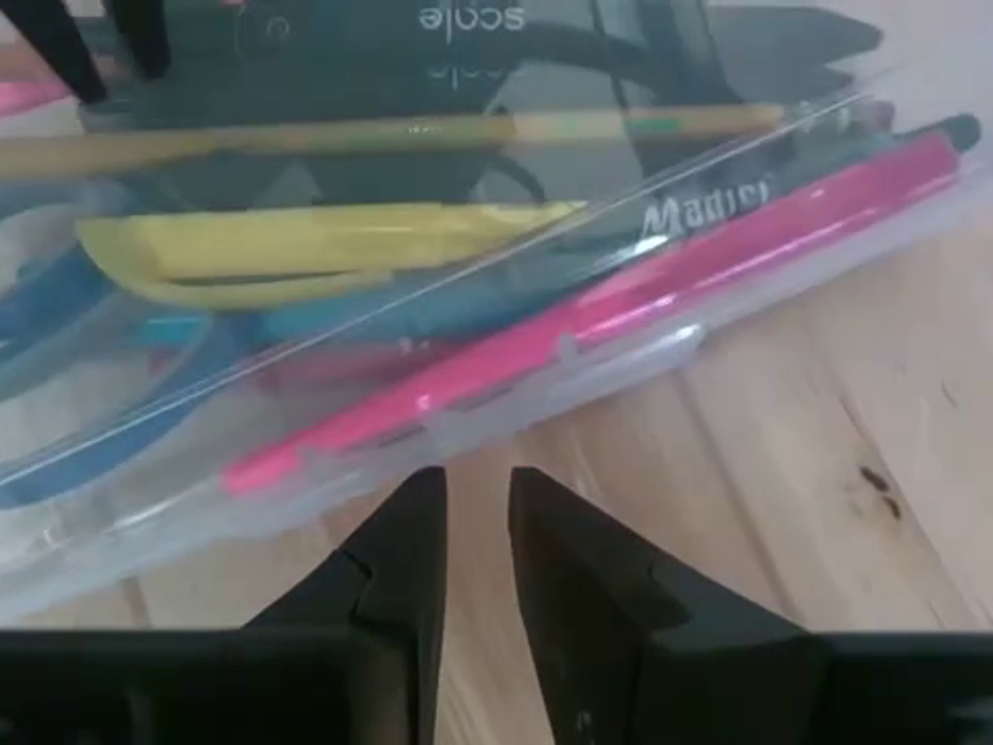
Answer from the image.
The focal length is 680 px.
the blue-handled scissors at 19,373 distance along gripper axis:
4.1 cm
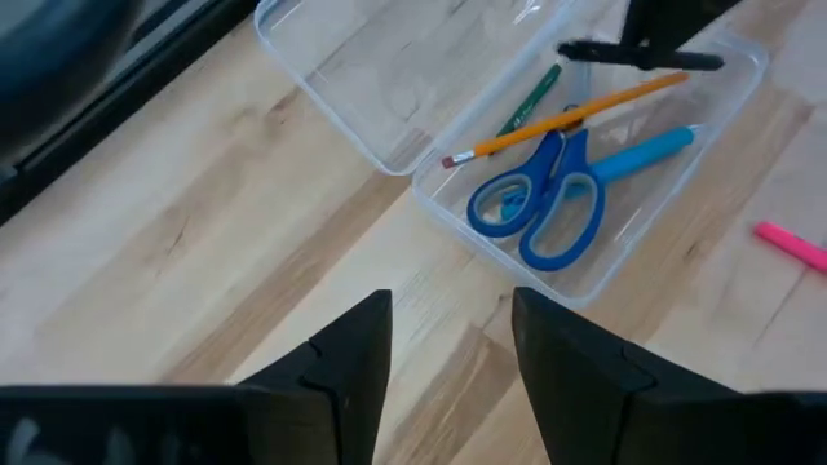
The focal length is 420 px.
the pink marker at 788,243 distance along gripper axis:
13.2 cm
